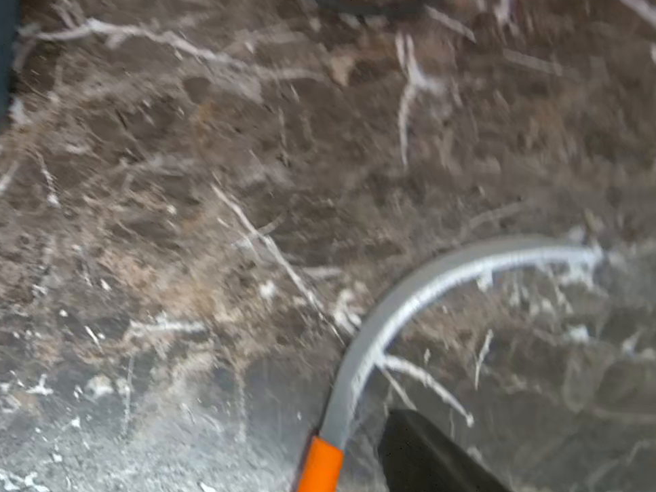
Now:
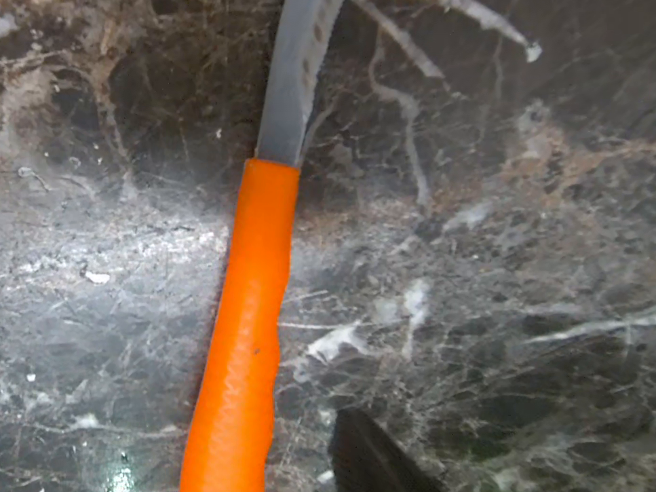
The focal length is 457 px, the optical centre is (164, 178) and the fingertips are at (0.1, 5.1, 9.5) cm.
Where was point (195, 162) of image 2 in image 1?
[282, 429]
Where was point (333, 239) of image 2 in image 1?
out of view
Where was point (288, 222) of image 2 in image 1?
[334, 484]
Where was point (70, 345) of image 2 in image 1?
out of view
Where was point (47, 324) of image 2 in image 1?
out of view
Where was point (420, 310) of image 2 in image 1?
out of view
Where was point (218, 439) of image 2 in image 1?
out of view
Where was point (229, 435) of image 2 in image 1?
out of view
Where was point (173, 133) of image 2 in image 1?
[274, 409]
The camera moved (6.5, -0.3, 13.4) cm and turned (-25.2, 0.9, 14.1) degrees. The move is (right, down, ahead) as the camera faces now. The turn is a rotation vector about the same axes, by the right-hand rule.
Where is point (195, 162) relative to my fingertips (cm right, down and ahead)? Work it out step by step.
In image 1: (282, 429)
Lens distortion: small
Corrected for the turn = (282, 429) rotated by (25.2, -0.9, -14.1) degrees = (290, 178)
Shift in x = 290 - 195 = 95 px
Pixels from centre = 290 - 164 = 126 px
Depth = (focal length * move right - pixels from centre * move ahead) / shift = (457 * 6.5 - 126 * 13.4) / 95 = (2970.5 - 1688.4) / 95 = 1282.1 / 95 = 13.5 cm
Right of the camera = (x - centre x) * depth / focal length = (195 - 164) * 13.5 / 457 = 0.9 cm
Down from the camera = (y - centre y) * depth / focal length = (162 - 178) * 13.5 / 457 = -0.5 cm
From the fingertips = (right, down, depth) - fingertips = (0.9, -0.5, 13.5) - (0.1, 5.1, 9.5) = (0.8, -5.6, 4.0) cm
Would closing now pinch that exact spot? no
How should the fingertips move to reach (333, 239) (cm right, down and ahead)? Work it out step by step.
In image 1: out of view, so can't triangulate
Depth ≈ 14.2 cm
Right of the camera = (x - centre x) * depth / focal length = (333 - 164) * 14.2 / 457 = 5.3 cm
Down from the camera = (y - centre y) * depth / focal length = (239 - 178) * 14.2 / 457 = 1.9 cm
From the fingertips = (right, down, depth) - fingertips = (5.3, 1.9, 14.2) - (0.1, 5.1, 9.5) = (5.2, -3.2, 4.7) cm
Would closing now pinch that exact spot? no
